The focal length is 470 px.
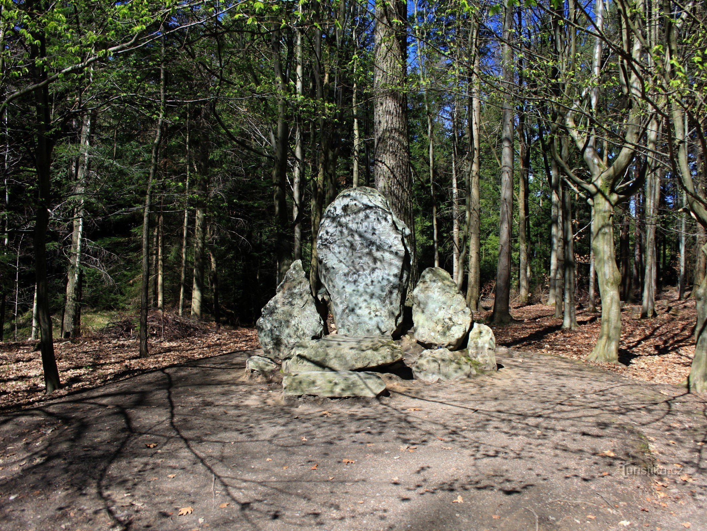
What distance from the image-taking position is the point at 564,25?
9.93 meters

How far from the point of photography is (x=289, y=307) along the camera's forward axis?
25.4ft

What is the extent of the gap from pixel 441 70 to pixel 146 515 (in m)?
7.93

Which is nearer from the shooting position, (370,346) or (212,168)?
(370,346)

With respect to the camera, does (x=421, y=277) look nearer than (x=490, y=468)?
No

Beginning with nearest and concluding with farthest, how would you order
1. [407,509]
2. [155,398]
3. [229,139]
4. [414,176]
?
[407,509] → [155,398] → [229,139] → [414,176]

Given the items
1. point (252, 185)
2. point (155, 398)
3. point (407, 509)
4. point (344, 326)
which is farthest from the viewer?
point (252, 185)

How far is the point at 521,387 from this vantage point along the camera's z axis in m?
6.61

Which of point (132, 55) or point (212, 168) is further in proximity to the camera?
point (212, 168)

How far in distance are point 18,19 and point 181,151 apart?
12.3 m

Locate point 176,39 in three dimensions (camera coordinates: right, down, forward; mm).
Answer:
(-3806, -4857, 10234)

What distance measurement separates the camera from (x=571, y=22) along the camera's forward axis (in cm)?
427

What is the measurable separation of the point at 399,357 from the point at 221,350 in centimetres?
510

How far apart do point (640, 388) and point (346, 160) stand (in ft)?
55.6

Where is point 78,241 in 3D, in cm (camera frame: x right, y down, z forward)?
(-730, -64, 1263)

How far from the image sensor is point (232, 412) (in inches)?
231

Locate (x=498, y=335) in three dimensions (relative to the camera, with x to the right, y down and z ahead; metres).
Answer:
(3.65, 1.77, 11.84)

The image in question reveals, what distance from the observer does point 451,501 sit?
373 cm

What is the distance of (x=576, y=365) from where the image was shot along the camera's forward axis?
8.05m

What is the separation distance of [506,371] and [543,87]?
14.9 ft

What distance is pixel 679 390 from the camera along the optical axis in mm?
6668

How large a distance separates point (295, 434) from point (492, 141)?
1756 cm

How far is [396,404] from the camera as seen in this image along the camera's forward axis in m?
6.00
